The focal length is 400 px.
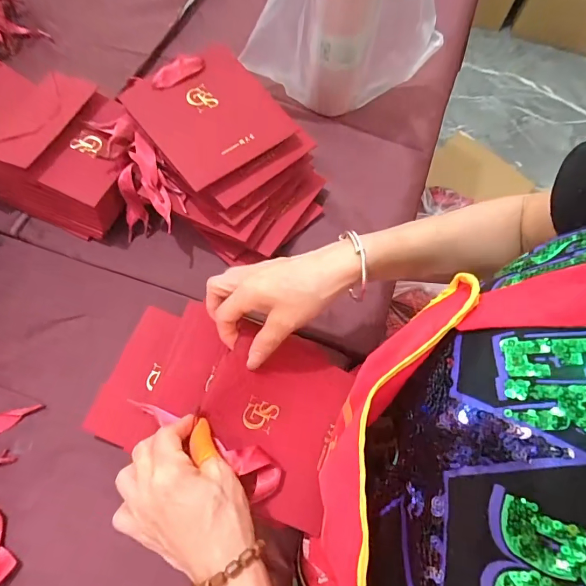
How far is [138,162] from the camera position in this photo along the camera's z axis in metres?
0.448

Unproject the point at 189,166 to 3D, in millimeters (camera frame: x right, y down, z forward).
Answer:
(-105, -129, 404)

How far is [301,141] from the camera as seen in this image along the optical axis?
45.3 centimetres

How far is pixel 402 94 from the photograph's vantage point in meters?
0.597

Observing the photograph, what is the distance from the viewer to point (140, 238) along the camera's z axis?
0.495 metres

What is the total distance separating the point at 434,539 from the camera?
0.513 ft

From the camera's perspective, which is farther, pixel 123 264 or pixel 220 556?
pixel 123 264

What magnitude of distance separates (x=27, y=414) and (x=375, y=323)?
38.6cm

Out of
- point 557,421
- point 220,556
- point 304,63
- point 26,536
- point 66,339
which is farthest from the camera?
point 304,63

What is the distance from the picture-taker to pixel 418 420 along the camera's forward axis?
0.647 ft

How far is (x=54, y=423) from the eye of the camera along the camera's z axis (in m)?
0.416

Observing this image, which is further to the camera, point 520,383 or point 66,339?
point 66,339

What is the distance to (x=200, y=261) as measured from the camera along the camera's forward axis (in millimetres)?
486

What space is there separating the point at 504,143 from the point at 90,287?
6.481 ft

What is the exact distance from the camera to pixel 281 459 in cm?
35.2

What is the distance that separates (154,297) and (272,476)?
25.1 cm

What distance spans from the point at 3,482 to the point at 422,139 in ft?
2.158

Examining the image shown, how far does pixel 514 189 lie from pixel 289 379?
7.759 feet

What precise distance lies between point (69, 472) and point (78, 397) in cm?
7.4

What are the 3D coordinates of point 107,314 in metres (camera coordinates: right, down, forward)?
(-0.217, 0.026, 0.466)

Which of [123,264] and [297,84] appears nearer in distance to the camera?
[123,264]

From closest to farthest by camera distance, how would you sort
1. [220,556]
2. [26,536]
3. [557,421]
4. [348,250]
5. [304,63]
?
[557,421] → [220,556] → [348,250] → [26,536] → [304,63]

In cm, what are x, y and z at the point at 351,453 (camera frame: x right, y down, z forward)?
(3.8, 10.4, 25.7)
